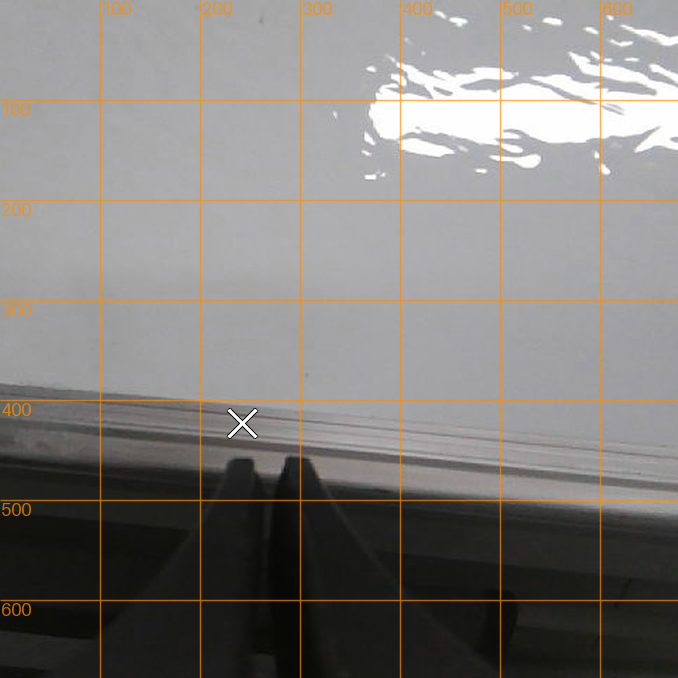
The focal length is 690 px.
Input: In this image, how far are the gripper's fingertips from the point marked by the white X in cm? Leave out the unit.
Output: 7
